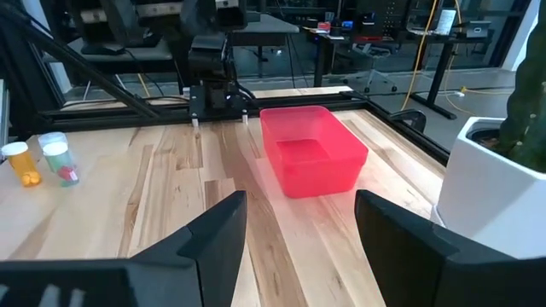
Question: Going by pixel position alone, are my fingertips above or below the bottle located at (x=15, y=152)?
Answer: below

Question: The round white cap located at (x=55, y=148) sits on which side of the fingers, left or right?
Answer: left

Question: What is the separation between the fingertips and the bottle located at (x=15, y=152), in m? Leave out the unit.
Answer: 0.449

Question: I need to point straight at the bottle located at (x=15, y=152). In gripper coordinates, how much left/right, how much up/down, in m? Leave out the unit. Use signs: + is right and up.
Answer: -0.366, -0.072

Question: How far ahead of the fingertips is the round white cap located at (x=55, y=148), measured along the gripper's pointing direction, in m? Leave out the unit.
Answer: 0.259

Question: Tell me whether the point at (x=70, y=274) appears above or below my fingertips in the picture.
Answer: below

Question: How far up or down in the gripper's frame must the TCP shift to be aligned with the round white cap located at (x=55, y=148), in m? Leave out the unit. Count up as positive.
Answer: -0.069

